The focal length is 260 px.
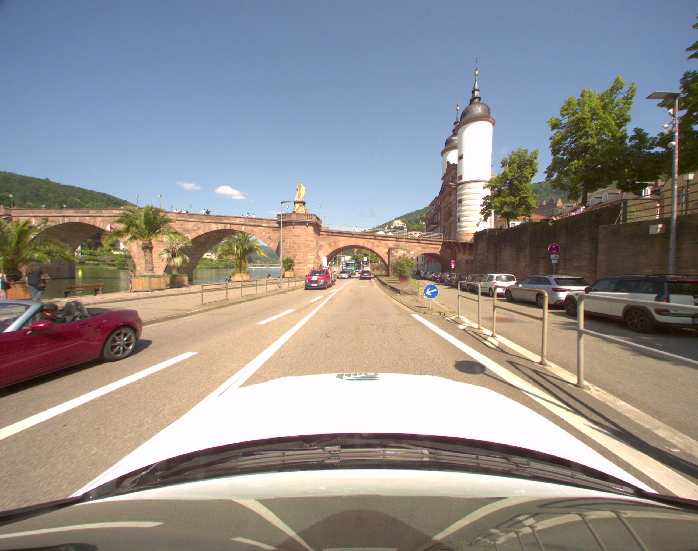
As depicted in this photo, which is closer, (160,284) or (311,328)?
(311,328)

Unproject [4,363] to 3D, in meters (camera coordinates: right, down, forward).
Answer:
(-4.45, 1.13, 3.33)

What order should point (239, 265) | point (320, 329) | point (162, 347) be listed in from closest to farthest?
point (162, 347) < point (320, 329) < point (239, 265)

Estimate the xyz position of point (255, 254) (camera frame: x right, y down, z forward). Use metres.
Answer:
(-10.35, -2.03, 27.63)

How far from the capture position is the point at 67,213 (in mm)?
45964

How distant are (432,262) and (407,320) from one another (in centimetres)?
6062

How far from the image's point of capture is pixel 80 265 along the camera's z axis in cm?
1442

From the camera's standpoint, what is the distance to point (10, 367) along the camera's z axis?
3.37 metres

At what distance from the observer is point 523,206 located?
24683mm

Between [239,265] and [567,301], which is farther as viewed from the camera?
[239,265]

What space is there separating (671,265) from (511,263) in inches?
478

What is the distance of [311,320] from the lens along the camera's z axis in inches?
334

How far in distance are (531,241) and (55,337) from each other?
864 inches

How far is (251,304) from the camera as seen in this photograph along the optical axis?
43.9 feet

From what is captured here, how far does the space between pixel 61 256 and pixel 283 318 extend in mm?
14388

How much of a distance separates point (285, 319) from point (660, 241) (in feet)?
43.5

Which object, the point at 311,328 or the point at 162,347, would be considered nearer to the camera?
the point at 162,347

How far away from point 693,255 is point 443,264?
130 ft

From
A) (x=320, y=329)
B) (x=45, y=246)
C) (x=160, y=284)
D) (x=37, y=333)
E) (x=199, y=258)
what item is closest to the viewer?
(x=37, y=333)

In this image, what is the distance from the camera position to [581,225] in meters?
13.5

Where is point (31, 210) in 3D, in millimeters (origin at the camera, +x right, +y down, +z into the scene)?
(-56943, -10983, 46061)

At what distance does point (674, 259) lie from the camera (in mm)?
8651

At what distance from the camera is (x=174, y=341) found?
6.10 meters
